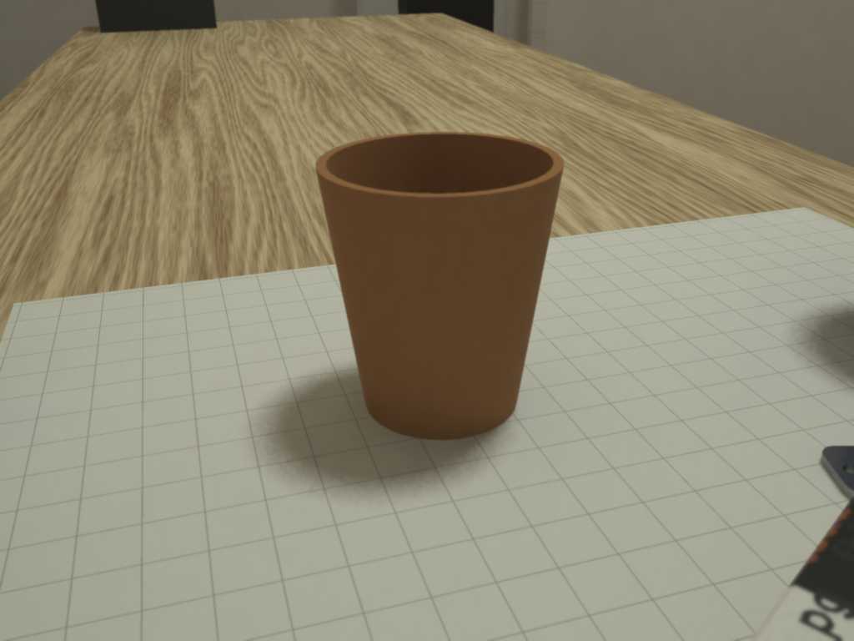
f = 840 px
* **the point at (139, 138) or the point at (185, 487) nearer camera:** The point at (185, 487).
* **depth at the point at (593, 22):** 2847 mm.
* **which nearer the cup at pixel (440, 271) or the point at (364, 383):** The cup at pixel (440, 271).
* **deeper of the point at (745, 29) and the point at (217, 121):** The point at (745, 29).
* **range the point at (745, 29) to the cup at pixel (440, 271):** 2829 mm.
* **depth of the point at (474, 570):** 206 mm.
